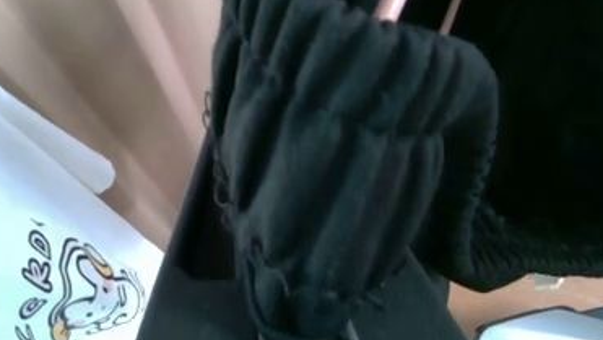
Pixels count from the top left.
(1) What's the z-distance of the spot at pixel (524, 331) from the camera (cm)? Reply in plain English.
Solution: 103.3 centimetres from the camera.
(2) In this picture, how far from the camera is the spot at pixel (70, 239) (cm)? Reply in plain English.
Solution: Looks like 59.7 centimetres.
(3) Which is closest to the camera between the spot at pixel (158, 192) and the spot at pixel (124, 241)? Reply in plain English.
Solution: The spot at pixel (124, 241), it seems.
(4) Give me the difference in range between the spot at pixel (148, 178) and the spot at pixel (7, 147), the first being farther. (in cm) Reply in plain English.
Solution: I'd say 58.3 centimetres.
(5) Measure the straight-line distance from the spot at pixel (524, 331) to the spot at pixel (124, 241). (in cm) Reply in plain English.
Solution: My estimate is 73.5 centimetres.
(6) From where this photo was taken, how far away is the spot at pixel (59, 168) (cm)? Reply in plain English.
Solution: Somewhere near 64.9 centimetres.
